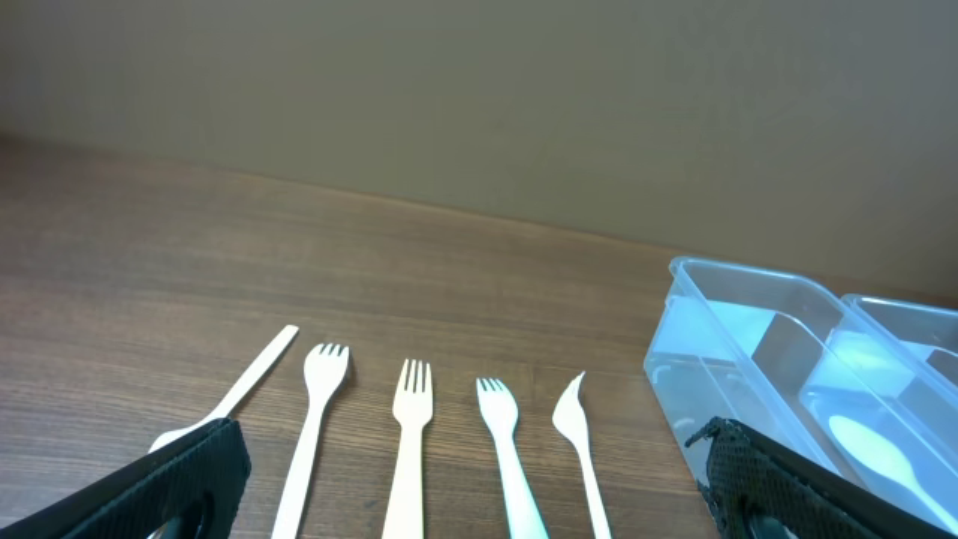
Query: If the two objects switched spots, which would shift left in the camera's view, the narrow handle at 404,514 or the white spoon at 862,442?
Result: the white spoon
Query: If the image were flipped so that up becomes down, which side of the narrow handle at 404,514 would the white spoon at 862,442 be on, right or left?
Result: right
